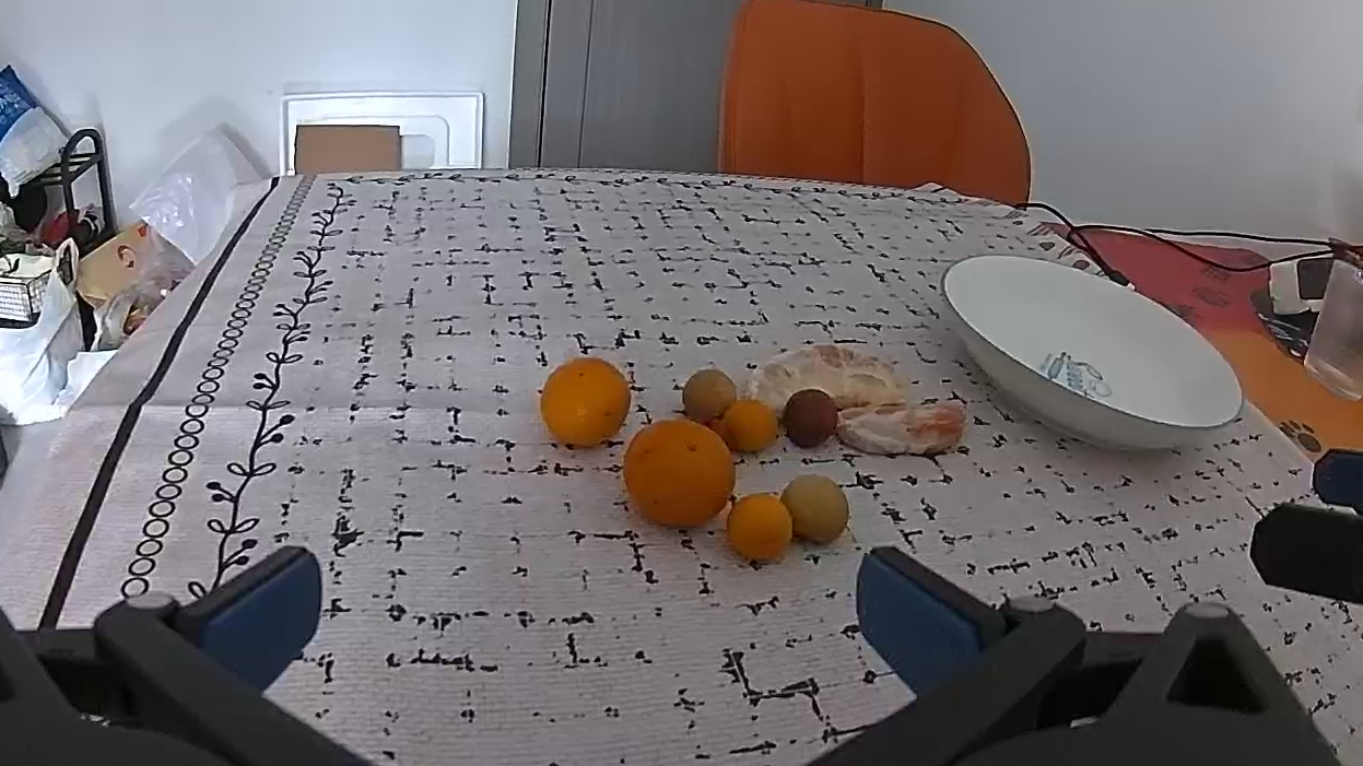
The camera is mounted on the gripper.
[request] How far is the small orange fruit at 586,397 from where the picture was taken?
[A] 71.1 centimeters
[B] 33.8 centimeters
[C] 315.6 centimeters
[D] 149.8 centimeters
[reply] [B]
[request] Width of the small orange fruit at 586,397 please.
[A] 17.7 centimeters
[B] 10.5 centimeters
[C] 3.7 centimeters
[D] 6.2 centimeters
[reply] [C]
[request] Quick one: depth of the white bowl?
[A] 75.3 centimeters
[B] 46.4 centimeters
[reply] [B]
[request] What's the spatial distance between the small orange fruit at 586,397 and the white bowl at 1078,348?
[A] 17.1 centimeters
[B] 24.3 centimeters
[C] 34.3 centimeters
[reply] [C]
